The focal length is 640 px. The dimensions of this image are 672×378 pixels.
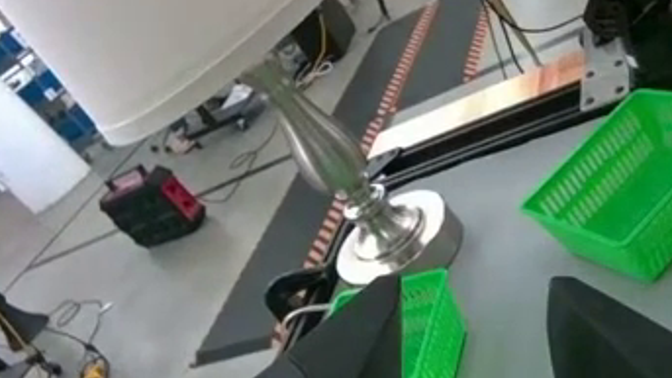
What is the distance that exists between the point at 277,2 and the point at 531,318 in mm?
296

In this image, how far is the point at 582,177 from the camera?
48.8 centimetres

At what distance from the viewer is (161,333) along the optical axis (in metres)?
3.154

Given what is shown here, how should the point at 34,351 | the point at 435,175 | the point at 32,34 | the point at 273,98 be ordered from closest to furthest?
1. the point at 32,34
2. the point at 273,98
3. the point at 435,175
4. the point at 34,351

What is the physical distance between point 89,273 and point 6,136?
6.735ft

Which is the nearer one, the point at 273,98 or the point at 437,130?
the point at 273,98

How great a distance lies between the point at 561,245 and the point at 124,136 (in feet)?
1.150

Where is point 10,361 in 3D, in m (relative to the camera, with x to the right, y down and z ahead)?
(-1.767, 0.948, 3.720)

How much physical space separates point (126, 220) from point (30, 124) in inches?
97.18

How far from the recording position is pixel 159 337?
10.270 feet

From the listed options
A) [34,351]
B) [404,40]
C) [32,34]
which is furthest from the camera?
[404,40]

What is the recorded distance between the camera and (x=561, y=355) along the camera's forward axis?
93 millimetres

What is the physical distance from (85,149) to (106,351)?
3.499 meters

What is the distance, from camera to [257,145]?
178.88 inches

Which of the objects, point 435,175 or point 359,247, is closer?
point 359,247

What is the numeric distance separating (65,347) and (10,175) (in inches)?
108.74

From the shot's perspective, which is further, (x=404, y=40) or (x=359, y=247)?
(x=404, y=40)

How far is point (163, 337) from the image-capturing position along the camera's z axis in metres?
3.101

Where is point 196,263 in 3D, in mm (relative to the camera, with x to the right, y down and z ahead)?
(-736, 403, 3558)

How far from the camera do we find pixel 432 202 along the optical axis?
63.1cm

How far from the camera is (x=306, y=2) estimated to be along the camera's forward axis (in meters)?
0.436

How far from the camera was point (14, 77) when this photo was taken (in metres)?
5.969

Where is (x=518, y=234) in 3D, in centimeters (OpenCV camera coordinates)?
(16.7, 4.1, 56.3)
